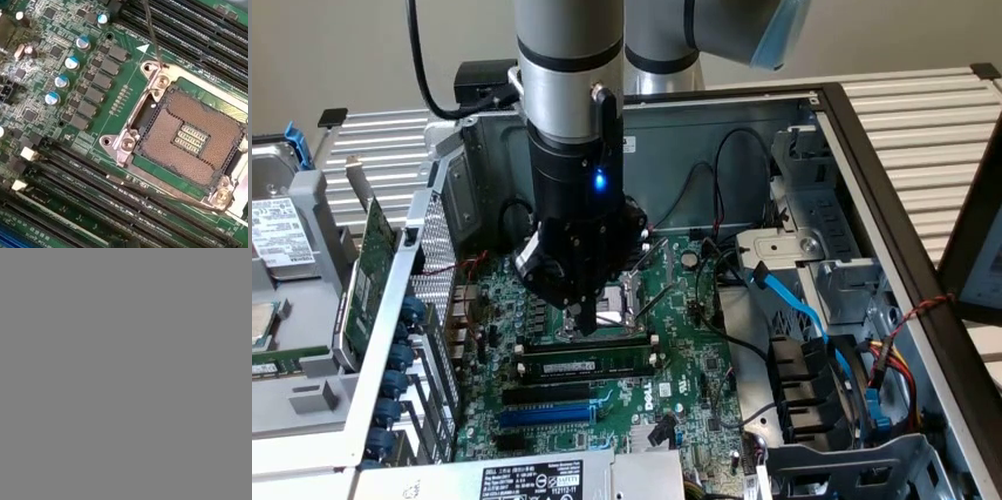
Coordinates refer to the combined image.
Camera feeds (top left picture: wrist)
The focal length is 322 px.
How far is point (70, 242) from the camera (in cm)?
20.7
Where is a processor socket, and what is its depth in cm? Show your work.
Pixel: (187, 136)
Edge pixels: (161, 194), (220, 88)
Apparent span = √((220 − 161)² + (194 − 88)²) = 121 px
Actual span ≈ 8.0 cm
Distance from the camera = focal length × actual span ÷ apparent span = 322 × 8.0 ÷ 121 = 21.3 cm
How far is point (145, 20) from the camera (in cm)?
21.2
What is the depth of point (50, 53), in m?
0.22
